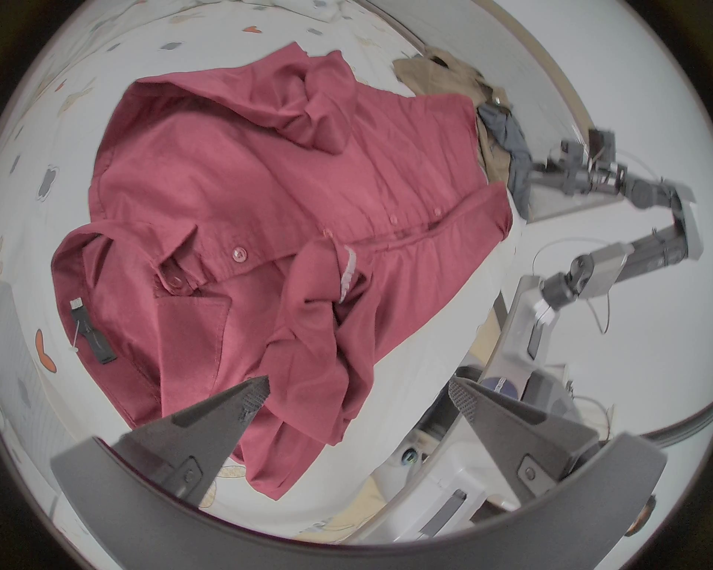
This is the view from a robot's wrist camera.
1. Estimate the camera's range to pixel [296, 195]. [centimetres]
The depth of pixel [296, 195] is 17.0 cm.
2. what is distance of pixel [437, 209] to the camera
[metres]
Pixel [437, 209] is at a depth of 0.269 m.
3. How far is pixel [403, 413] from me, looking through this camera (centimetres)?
The distance from the camera to pixel [403, 413] is 22.2 cm.
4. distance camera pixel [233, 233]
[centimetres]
The distance from the camera to pixel [233, 233] is 14.0 cm.
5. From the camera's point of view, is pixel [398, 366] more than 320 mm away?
No
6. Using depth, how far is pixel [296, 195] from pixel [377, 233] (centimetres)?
Measured point to point, pixel [296, 195] and pixel [377, 233] are 9.5 cm apart.
